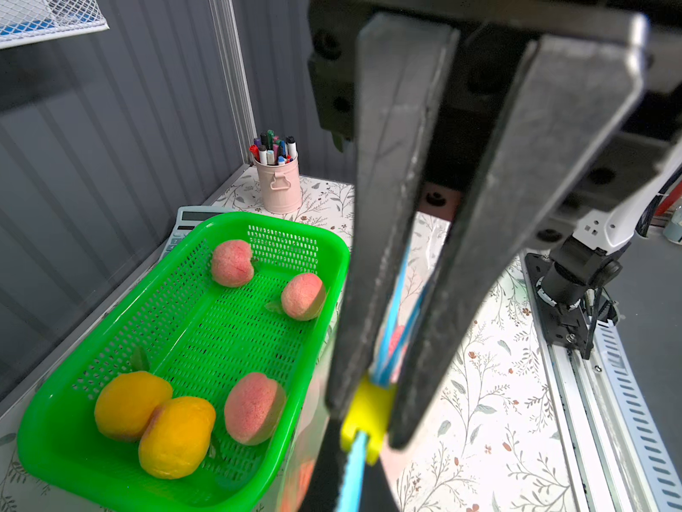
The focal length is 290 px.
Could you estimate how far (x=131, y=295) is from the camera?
1.254 ft

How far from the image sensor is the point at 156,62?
532 mm

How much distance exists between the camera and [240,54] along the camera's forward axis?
0.695 meters

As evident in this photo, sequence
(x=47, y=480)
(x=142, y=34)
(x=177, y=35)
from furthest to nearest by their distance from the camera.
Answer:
(x=177, y=35) > (x=142, y=34) > (x=47, y=480)

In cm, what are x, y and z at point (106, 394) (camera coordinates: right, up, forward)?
(-25.5, -14.1, 32.2)

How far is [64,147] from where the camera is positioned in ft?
1.385

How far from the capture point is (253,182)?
30.14 inches

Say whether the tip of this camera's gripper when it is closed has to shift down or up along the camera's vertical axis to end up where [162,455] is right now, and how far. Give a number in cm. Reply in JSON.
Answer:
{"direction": "down", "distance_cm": 13.5}

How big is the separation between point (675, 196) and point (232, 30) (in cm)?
109.4

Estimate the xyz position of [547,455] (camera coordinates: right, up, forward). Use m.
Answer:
(0.262, -0.237, 0.353)

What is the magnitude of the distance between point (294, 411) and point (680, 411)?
0.539 m

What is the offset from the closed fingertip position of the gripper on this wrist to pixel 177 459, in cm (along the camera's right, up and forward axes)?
(-16.7, -14.1, 19.8)

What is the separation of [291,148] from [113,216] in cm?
34.0

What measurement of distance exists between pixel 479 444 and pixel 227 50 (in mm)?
874

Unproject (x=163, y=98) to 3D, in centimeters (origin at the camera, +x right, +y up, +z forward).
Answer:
(-33.8, 28.2, 56.3)

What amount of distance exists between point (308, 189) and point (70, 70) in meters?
0.454

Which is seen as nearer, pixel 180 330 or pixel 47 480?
pixel 47 480

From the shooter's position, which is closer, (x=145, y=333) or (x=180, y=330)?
(x=145, y=333)

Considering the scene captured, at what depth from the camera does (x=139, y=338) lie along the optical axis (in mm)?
388

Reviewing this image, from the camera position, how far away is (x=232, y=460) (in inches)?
13.66

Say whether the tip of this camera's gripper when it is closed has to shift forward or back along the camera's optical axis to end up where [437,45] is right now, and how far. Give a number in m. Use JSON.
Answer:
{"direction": "back", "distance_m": 0.042}

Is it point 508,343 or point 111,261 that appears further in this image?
point 111,261

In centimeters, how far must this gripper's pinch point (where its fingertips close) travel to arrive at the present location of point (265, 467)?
22.6

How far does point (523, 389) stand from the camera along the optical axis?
0.408m

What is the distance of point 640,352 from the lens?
1.470ft

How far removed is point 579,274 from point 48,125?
30.76 inches

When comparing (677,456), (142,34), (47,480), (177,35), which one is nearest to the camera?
(47,480)
